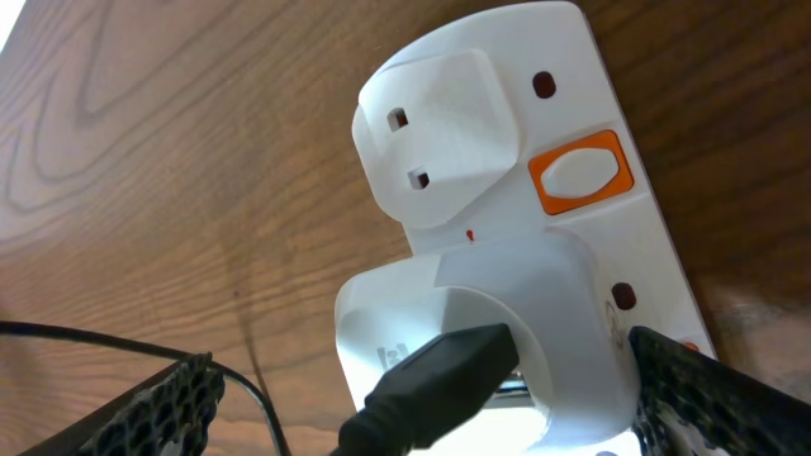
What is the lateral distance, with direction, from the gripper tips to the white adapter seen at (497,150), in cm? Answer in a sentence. The off-center distance of the white adapter seen at (497,150) from the gripper centerline is 2.4 centimetres to the right.
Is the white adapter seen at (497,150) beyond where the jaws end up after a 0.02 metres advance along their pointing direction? yes
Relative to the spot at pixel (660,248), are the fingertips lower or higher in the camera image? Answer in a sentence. In the camera image, the fingertips appear lower than the spot at pixel (660,248).
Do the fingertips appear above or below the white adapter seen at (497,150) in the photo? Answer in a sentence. In the photo, the fingertips are below the white adapter seen at (497,150).
